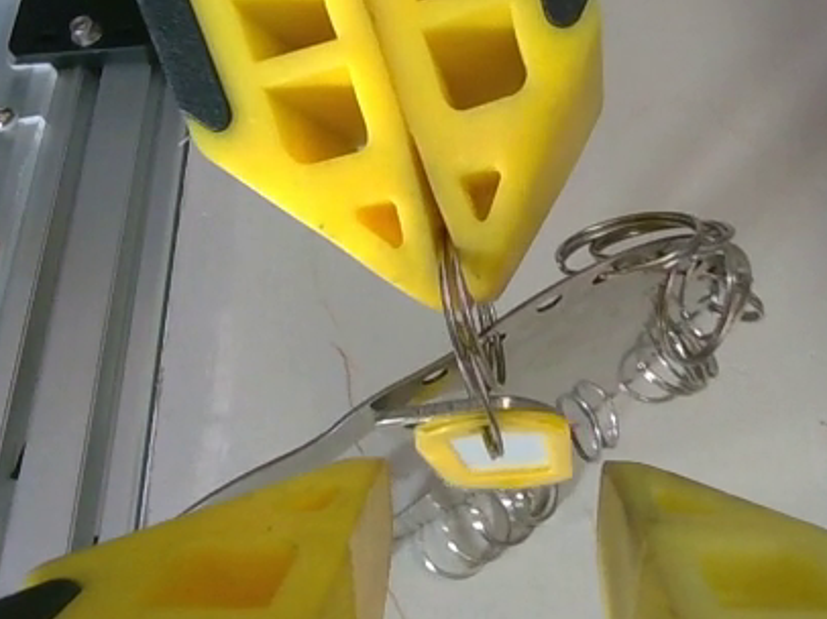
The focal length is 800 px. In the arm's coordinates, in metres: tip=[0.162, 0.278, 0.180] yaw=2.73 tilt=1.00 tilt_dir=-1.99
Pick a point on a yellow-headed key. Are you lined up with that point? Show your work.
Yellow-headed key: pixel (491, 444)
Going straight down, the gripper lands at: (493, 610)
Error right in the picture ~ -0.001 m
Error up in the picture ~ 0.008 m
Picture right, in the arm's axes = (cos(yaw), sin(yaw)) = (cos(2.73), sin(2.73)) = (-0.916, 0.400)
Picture up, in the arm's axes = (-sin(yaw), cos(yaw)) = (-0.400, -0.916)
Move = error right * picture right + error up * picture up = -0.001 * (-0.916, 0.400) + 0.008 * (-0.400, -0.916) = (-0.002, -0.008) m
New position = tip + move = (0.162, 0.278) + (-0.002, -0.008) = (0.160, 0.270) m
Distance to move = sqrt((-0.002)**2 + (-0.008)**2) = 0.008 m
Lined up (within 0.02 m)? 0.008 < 0.02, so yes
